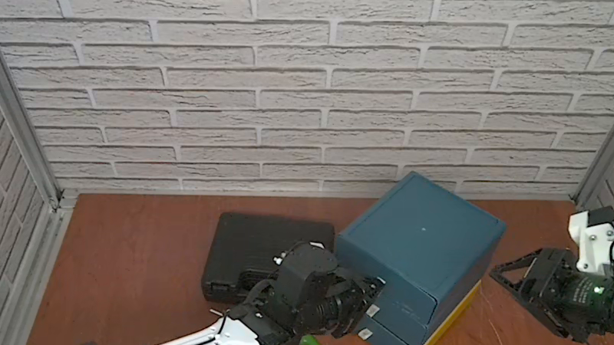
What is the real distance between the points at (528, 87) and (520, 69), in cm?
4.8
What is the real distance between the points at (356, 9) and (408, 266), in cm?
45.1
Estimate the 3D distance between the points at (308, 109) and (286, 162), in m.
0.141
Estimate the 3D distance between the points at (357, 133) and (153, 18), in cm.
44.5
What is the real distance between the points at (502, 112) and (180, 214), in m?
0.695
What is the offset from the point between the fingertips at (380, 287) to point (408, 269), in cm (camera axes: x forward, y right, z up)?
-1.8, 4.0, 2.9
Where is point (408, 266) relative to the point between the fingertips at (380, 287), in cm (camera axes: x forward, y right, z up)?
-0.8, 4.2, 3.3
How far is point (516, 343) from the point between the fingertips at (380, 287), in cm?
33.1
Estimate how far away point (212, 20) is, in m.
0.958
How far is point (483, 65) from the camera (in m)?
1.025
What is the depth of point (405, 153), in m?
1.178
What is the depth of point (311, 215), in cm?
119.9
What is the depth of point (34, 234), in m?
1.209
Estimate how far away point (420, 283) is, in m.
0.808
